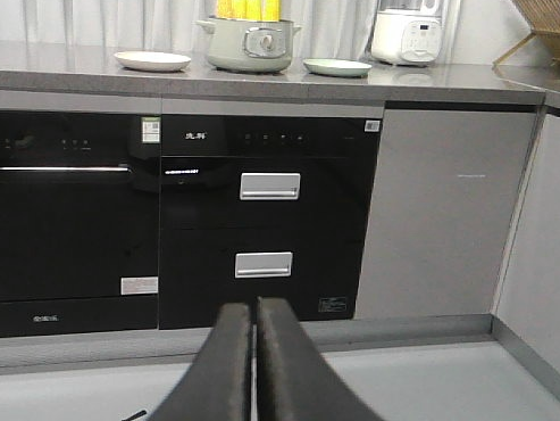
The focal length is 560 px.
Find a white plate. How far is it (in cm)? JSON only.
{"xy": [161, 62], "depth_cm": 138.3}
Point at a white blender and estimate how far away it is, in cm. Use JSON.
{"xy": [408, 21], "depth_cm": 184.2}
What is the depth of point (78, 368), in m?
1.581
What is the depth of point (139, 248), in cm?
149.1
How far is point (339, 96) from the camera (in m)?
1.443
